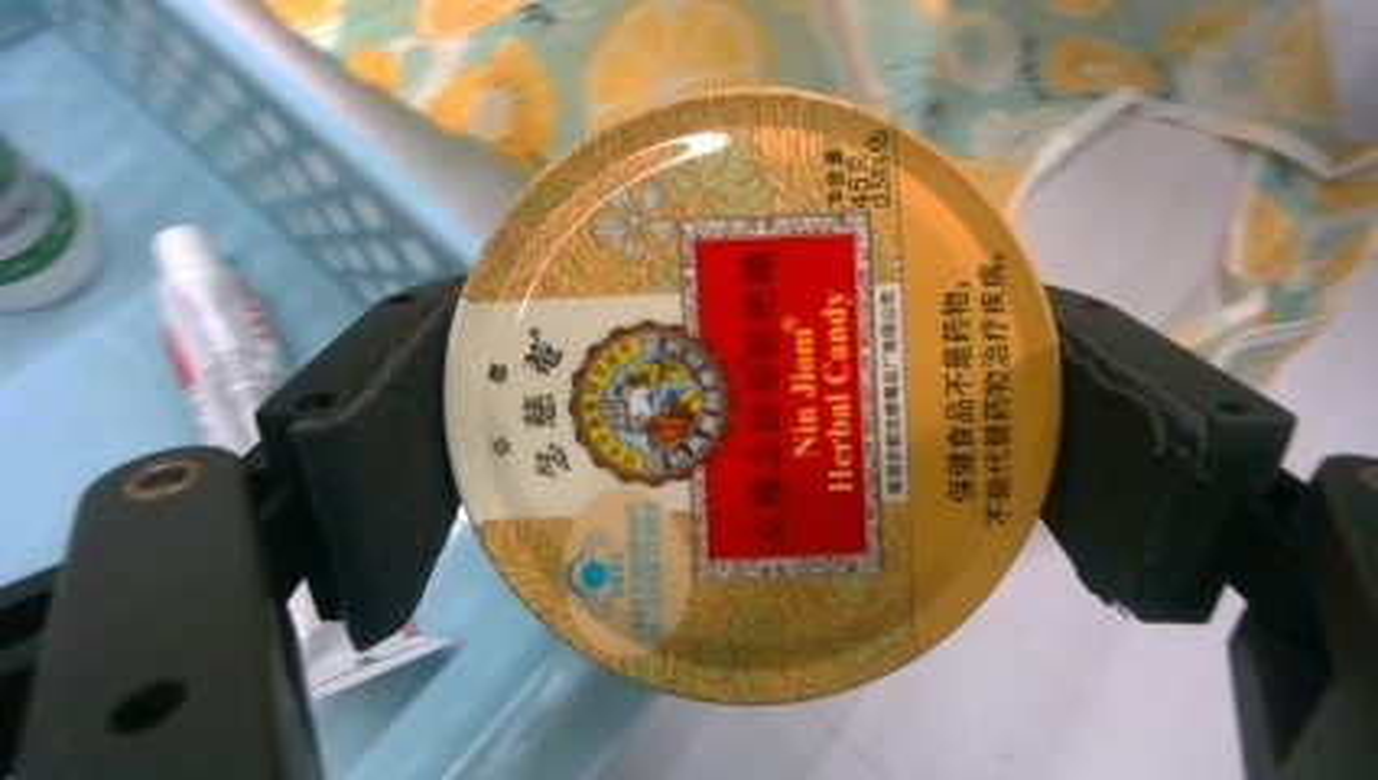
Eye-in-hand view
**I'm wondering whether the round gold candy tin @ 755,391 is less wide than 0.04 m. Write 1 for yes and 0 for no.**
0

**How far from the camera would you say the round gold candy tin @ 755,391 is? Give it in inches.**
Around 2.8 in.

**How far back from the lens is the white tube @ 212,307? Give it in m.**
Looks like 0.179 m.

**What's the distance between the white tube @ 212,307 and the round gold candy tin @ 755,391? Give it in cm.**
Around 16.9 cm, point to point.

